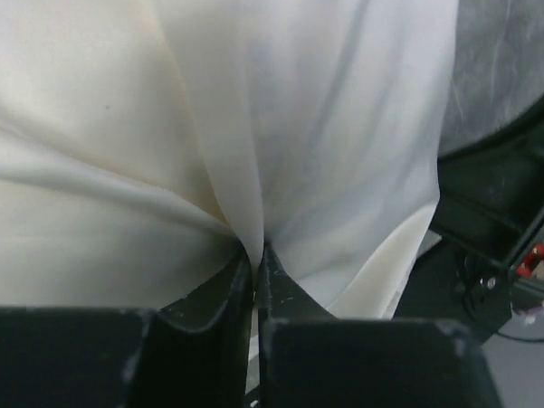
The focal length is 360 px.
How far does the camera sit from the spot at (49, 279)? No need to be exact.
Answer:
15 centimeters.
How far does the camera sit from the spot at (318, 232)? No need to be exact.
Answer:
18 centimeters.
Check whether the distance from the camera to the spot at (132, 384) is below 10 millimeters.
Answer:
No.
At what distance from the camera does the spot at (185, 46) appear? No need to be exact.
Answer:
15 centimeters.
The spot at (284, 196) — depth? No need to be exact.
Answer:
18 centimeters.
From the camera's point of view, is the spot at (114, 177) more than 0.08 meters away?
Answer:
Yes.
